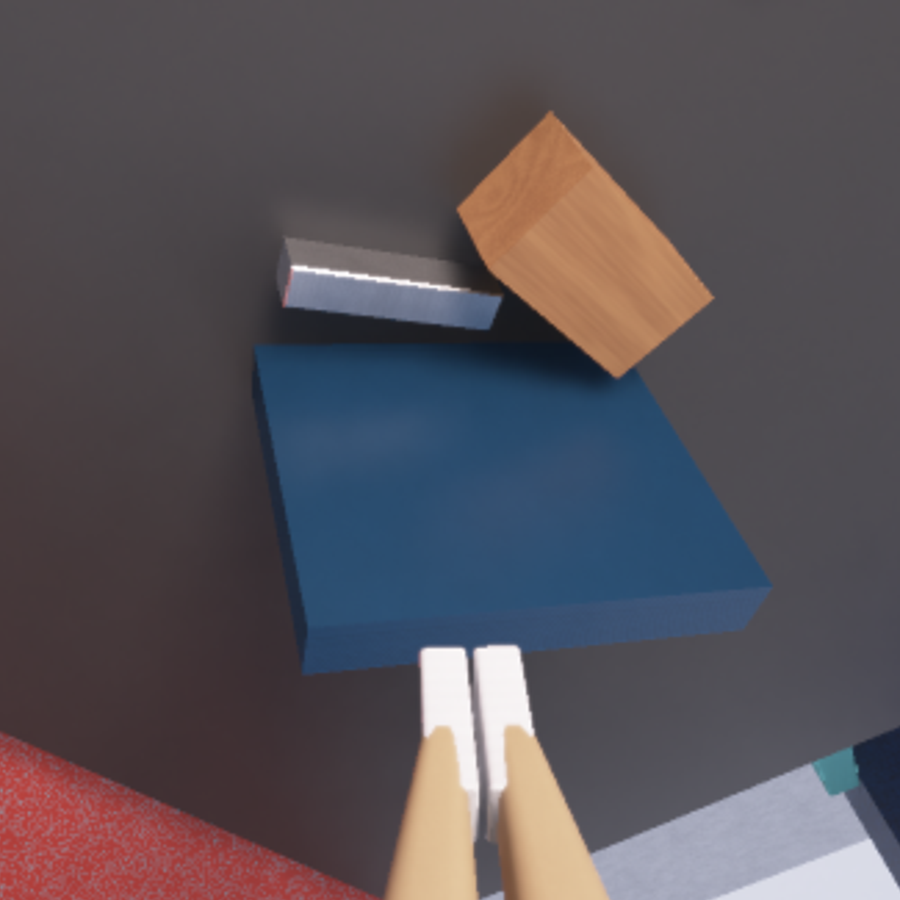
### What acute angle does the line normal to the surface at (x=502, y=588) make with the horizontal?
0°

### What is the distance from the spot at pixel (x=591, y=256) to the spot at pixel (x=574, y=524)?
0.10 meters

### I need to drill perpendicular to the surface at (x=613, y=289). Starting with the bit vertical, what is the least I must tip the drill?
0°

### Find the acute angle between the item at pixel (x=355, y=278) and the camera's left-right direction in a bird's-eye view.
19°

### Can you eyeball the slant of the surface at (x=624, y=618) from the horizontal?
0°

